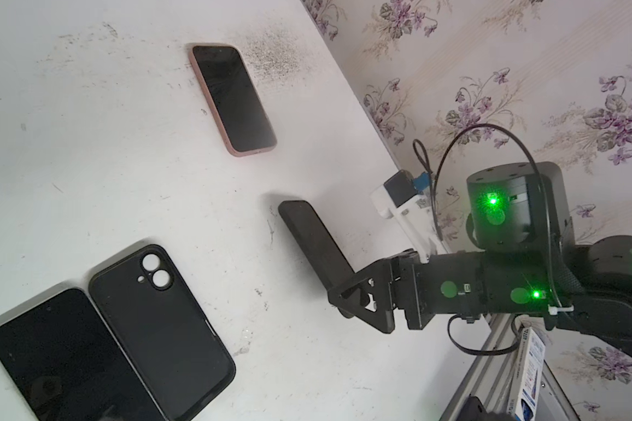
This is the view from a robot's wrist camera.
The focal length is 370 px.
Prompt: Longest visible extent of the phone at <238, 113>?
(A) 15.2 cm (B) 25.8 cm
Response: (A) 15.2 cm

Prompt: How far is the phone at <238, 113> located from the black rectangle at <56, 348>?
(A) 83.8 cm (B) 51.3 cm (C) 136.9 cm (D) 31.4 cm
Response: (D) 31.4 cm

Prompt: Give the depth of the black rectangle at <56, 348> relative to the camera.
(A) 29.7 cm (B) 41.9 cm
Response: (A) 29.7 cm

